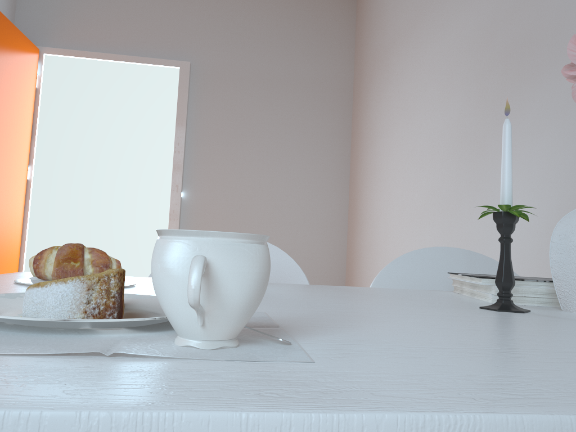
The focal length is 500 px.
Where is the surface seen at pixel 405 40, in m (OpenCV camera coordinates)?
(0.68, -0.87, 2.54)

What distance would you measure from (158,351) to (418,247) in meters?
2.08

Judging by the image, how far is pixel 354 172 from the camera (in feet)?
10.8

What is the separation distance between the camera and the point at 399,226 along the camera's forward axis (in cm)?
247

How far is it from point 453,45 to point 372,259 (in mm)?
1257

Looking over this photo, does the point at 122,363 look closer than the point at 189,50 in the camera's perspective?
Yes

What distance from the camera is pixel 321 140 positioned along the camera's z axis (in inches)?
133

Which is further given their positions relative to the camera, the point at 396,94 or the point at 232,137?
the point at 232,137

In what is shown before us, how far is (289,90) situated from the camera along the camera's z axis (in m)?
3.38

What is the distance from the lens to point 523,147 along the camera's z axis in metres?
1.53

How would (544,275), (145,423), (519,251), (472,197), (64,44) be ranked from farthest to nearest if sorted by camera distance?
(64,44), (472,197), (519,251), (544,275), (145,423)

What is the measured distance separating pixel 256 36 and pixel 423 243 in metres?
1.94

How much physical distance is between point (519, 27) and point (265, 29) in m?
2.09

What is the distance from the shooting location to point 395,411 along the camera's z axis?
0.65ft

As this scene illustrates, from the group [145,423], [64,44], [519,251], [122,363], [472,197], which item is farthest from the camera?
[64,44]

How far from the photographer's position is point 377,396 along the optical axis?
218 mm

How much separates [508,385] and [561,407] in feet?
0.12

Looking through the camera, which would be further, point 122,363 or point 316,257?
point 316,257

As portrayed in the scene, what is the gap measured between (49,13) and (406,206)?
8.38 feet

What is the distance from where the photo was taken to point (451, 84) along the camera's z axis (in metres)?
2.02

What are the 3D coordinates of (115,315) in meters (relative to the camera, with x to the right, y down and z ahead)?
(-0.11, 0.08, 0.36)

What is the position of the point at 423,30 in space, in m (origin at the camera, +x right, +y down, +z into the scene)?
(0.70, -0.84, 2.34)

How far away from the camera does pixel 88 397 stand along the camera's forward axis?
20 centimetres
